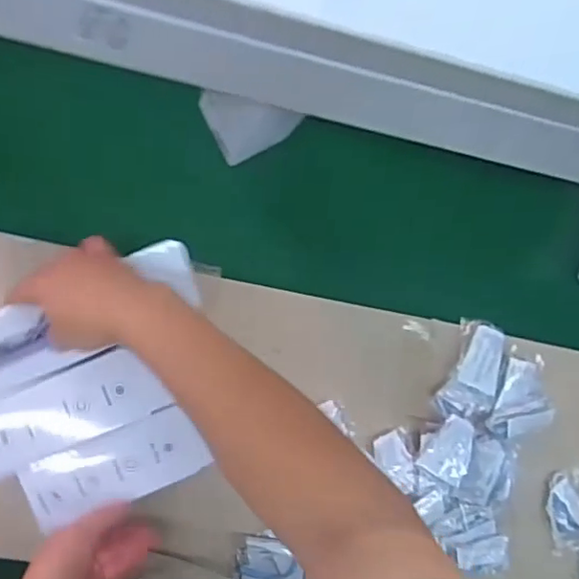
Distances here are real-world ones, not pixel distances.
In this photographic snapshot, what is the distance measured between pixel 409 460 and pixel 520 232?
433 millimetres

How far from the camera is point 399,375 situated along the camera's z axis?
709 millimetres

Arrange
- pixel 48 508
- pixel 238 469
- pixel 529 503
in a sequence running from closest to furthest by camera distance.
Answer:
pixel 238 469 < pixel 48 508 < pixel 529 503

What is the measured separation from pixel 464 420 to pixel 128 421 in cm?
38.8

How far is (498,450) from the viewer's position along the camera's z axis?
0.708 meters

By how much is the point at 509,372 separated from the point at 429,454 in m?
0.139

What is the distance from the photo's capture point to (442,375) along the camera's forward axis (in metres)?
0.707

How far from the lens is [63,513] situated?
1.646ft

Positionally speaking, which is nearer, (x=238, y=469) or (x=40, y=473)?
(x=238, y=469)

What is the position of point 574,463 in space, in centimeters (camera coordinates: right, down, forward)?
(35.0, 22.5, 77.1)

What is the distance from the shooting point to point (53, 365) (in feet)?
1.698

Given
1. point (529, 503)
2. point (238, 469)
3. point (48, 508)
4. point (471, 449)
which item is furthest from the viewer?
point (529, 503)

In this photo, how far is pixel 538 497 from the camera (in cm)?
75.4

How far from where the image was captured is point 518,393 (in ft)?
2.414

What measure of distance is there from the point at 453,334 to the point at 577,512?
0.921 ft

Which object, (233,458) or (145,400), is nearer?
(233,458)

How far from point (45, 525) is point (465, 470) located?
464mm

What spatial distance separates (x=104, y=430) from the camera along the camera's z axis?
0.529 metres

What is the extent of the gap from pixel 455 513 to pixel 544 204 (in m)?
0.452

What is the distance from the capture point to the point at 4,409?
0.501 metres

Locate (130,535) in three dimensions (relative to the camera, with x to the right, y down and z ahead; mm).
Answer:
(-152, 239, 518)

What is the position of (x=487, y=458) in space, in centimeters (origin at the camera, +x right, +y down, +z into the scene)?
(22.6, 20.2, 70.0)

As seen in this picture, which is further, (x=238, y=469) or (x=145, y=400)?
(x=145, y=400)
